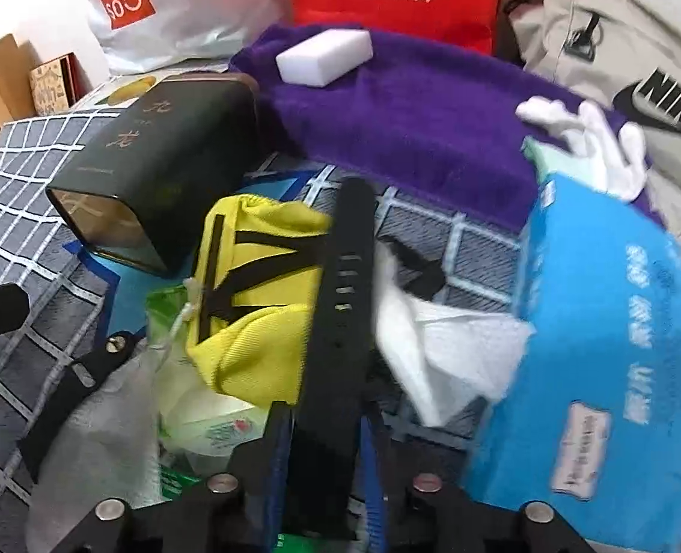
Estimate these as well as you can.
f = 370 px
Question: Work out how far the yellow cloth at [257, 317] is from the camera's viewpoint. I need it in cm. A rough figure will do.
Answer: Maybe 12cm.

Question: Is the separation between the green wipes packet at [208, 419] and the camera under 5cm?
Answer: No

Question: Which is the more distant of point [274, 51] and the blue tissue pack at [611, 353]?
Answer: Point [274, 51].

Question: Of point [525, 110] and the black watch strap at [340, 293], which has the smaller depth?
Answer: That would be the black watch strap at [340, 293].

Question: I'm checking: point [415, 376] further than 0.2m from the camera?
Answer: No

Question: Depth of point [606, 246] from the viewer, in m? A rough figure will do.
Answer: That's 0.12m.

